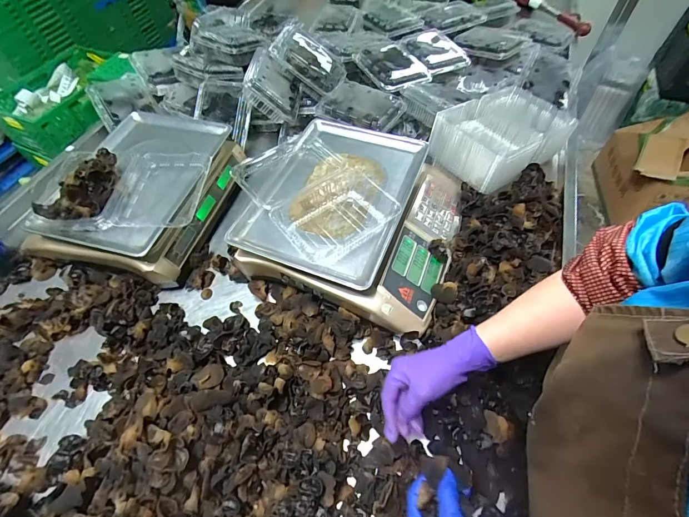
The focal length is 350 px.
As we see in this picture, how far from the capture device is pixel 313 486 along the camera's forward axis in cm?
42.6

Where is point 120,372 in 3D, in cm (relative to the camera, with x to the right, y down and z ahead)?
(-34.4, 17.6, 53.9)

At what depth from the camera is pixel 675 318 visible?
22.6 centimetres

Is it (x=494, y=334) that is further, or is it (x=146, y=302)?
(x=146, y=302)

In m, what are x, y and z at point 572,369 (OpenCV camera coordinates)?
(0.181, 0.088, 0.279)

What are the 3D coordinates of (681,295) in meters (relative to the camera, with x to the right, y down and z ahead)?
(0.227, 0.025, 0.236)

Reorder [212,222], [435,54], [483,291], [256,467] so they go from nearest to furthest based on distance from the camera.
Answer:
[256,467], [483,291], [212,222], [435,54]

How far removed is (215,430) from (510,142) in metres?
0.727

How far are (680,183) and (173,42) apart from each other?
281.4cm

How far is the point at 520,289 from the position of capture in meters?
0.568

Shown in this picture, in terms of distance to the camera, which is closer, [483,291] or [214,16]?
[483,291]

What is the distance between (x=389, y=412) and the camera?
1.393 ft

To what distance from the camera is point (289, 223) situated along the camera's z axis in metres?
0.580

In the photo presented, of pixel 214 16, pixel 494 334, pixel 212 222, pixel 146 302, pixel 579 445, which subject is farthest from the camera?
pixel 214 16

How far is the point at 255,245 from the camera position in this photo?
55.6 centimetres

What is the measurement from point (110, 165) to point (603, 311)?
75.6 cm

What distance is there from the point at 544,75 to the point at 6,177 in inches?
97.09

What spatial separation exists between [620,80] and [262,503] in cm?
215.2

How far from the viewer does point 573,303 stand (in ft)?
1.278

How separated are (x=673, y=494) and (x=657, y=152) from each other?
5.343 ft

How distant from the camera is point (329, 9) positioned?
1074mm

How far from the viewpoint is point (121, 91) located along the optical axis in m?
0.868

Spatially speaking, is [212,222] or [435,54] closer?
[212,222]
